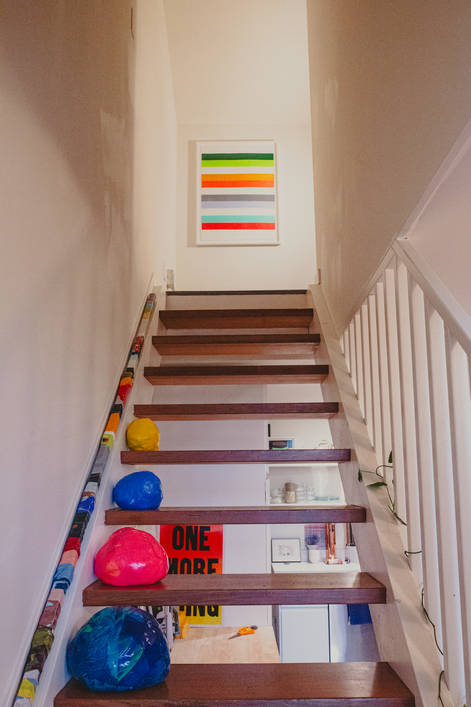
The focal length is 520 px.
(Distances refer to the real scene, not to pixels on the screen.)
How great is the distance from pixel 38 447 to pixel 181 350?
162cm

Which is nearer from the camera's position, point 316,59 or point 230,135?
point 316,59

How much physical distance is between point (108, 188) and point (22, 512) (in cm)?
132

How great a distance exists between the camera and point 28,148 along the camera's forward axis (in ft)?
3.86

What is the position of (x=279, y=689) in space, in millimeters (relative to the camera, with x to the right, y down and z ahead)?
(100, 754, 1164)

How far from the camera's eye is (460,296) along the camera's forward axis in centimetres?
155

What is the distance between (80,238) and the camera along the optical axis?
1609mm

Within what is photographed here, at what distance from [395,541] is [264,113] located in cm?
439

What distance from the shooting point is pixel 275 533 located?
4949 millimetres

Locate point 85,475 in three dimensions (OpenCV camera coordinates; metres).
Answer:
(-0.48, 0.39, 1.65)

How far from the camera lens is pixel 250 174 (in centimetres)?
486

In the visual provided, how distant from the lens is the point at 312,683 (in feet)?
3.92

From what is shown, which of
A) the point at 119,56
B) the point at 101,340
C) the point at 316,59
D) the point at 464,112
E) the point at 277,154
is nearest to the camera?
the point at 464,112

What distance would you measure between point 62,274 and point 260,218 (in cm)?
360

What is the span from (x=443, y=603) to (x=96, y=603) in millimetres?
880

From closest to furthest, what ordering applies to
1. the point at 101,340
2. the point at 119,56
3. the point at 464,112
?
1. the point at 464,112
2. the point at 101,340
3. the point at 119,56

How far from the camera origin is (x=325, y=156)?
2838 mm

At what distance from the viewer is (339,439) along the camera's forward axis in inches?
85.4

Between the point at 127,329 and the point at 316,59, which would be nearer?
the point at 127,329

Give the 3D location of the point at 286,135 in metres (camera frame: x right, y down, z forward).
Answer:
(0.49, -2.09, 4.95)

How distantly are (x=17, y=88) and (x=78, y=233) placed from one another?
0.51m

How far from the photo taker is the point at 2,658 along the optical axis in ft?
3.41

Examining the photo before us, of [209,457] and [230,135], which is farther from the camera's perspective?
[230,135]
